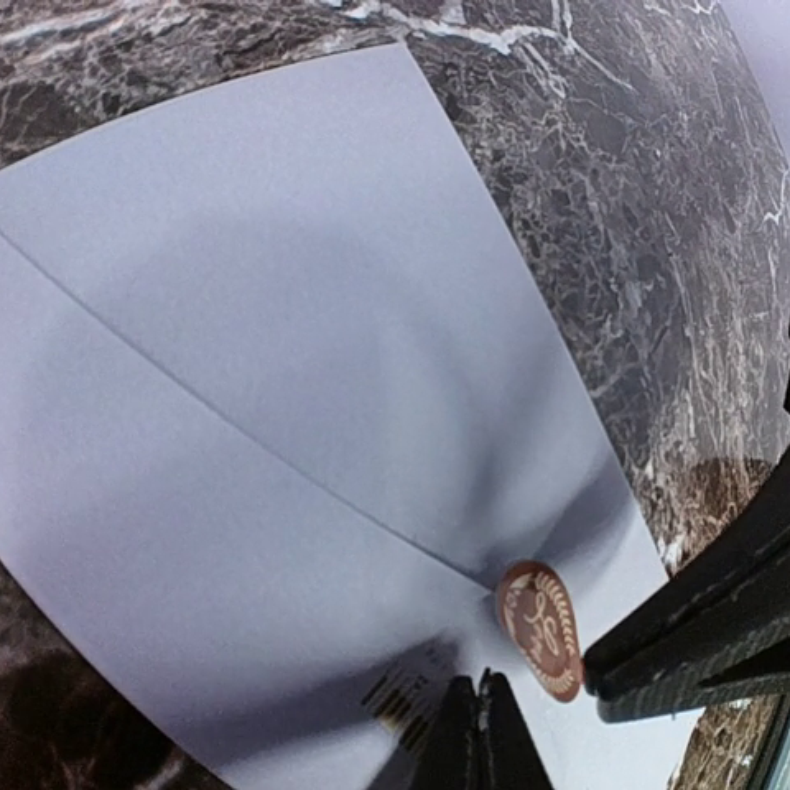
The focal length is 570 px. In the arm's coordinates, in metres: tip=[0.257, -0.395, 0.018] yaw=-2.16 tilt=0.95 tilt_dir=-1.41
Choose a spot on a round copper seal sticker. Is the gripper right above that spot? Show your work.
Round copper seal sticker: at (537, 616)
Spot straight below the gripper: (480, 696)
Gap right in the image ≈ 0.017 m
Gap up in the image ≈ 0.012 m
Image right, in the arm's axes = (cos(yaw), sin(yaw)) = (cos(-2.16), sin(-2.16)) = (-0.556, -0.831)
Image up, in the arm's axes = (-sin(yaw), cos(yaw)) = (0.831, -0.556)
Move = gap right × image right + gap up × image up = 0.017 × (-0.556, -0.831) + 0.012 × (0.831, -0.556) = (0.001, -0.021) m
New position = tip + move = (0.257, -0.395) + (0.001, -0.021) = (0.258, -0.416) m
Distance to move = √(0.001² + (-0.021)²) = 0.021 m
Lined up (within 0.02 m)? 0.021 ≥ 0.02, so no
